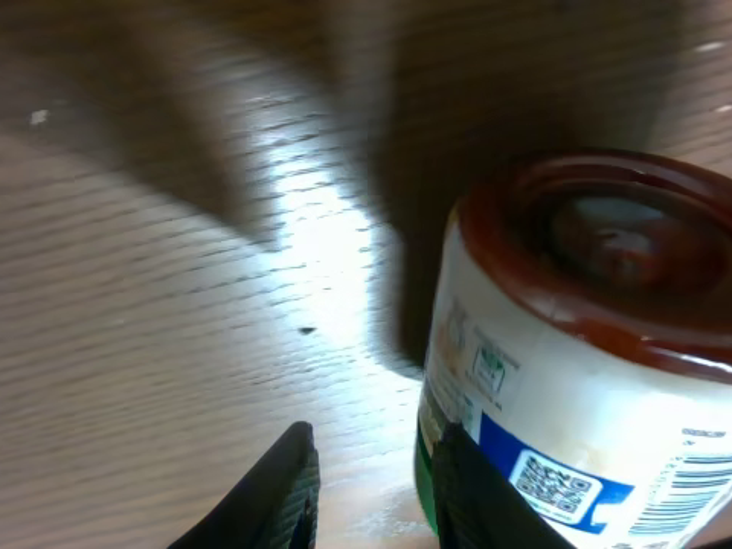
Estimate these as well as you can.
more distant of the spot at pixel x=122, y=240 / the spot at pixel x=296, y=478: The spot at pixel x=122, y=240
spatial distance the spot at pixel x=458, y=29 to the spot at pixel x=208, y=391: 10.9 cm
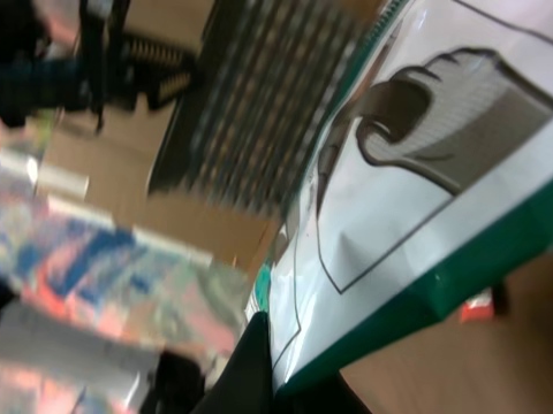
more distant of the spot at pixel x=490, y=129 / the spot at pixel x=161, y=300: The spot at pixel x=161, y=300
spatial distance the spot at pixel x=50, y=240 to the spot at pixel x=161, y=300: 34.5 cm
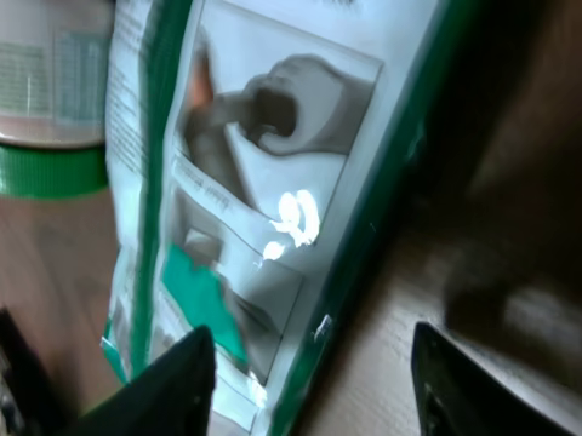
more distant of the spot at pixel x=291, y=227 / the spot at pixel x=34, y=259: The spot at pixel x=34, y=259
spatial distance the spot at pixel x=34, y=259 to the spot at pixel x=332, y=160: 37.6 cm
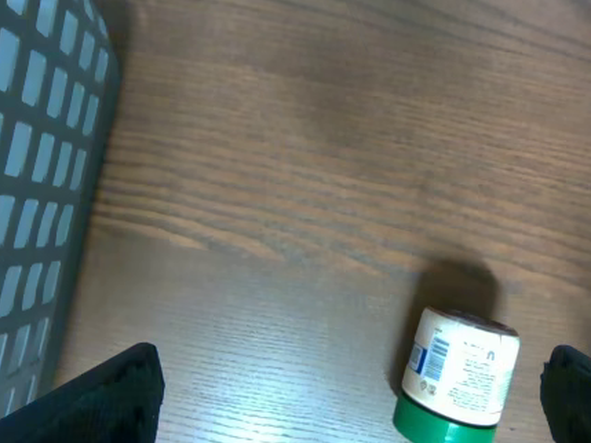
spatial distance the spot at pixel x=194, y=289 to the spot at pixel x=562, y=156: 30.2 cm
